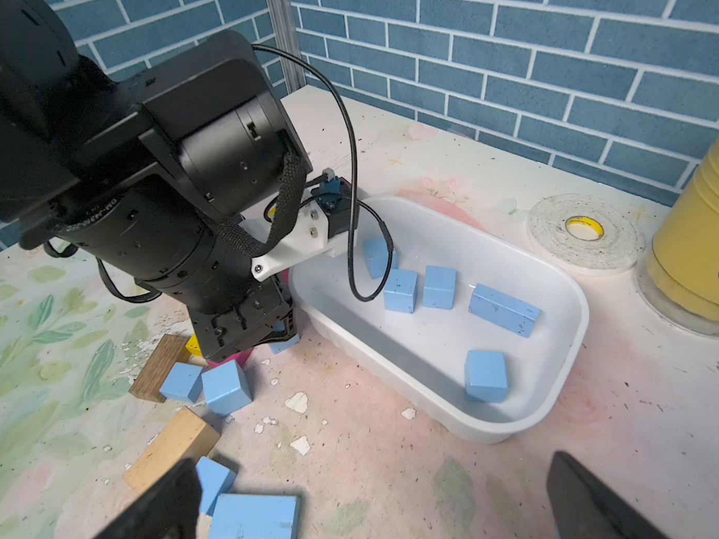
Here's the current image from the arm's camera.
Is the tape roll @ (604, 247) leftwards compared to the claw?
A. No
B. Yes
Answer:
A
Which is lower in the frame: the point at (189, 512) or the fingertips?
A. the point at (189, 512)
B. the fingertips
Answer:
A
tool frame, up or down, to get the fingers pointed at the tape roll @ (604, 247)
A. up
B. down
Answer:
B
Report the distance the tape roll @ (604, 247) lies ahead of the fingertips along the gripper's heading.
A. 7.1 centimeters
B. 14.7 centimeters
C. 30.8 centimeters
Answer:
C
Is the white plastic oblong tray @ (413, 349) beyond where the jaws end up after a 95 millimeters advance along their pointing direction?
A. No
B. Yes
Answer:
B
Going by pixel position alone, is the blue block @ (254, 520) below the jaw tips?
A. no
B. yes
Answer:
B
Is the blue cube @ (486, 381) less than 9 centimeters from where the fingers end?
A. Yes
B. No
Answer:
B
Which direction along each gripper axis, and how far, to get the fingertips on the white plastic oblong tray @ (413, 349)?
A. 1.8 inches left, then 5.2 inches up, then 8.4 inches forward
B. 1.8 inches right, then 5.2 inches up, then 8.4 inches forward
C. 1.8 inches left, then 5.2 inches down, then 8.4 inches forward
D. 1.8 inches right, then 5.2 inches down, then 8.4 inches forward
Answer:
D
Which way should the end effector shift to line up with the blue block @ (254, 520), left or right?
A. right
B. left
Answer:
B
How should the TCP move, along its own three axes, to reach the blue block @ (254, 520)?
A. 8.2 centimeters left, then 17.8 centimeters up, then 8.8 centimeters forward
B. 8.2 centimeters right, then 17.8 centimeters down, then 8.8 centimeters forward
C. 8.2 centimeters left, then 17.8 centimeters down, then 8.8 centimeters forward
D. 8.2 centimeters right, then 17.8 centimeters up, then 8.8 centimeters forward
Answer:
C
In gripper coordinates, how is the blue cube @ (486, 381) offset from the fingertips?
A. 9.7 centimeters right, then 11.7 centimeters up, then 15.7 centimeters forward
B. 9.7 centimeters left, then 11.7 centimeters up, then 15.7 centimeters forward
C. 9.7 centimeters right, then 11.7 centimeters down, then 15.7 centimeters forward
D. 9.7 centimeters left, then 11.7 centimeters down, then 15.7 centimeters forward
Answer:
C
